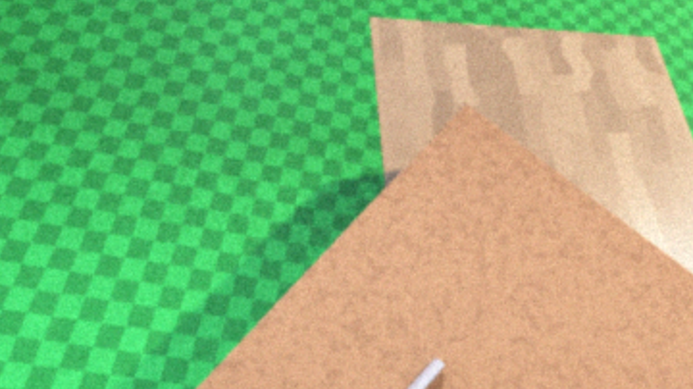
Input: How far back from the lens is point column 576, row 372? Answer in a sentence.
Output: Along the camera's viewing axis, point column 576, row 372 is 203 mm out.
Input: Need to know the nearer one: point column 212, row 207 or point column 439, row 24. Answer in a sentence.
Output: Between point column 212, row 207 and point column 439, row 24, the one more in the foreground is point column 212, row 207.
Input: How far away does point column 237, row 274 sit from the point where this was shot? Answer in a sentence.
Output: Measured from the camera, point column 237, row 274 is 269 mm away.
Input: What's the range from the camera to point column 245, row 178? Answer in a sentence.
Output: Point column 245, row 178 appears at a camera distance of 292 mm.
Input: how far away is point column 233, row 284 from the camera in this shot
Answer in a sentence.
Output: The range from the camera to point column 233, row 284 is 267 mm.
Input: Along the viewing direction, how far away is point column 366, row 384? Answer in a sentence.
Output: Measured from the camera, point column 366, row 384 is 194 mm away.
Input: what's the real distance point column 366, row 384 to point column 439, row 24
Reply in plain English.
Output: Straight-line distance, point column 366, row 384 to point column 439, row 24: 249 mm.
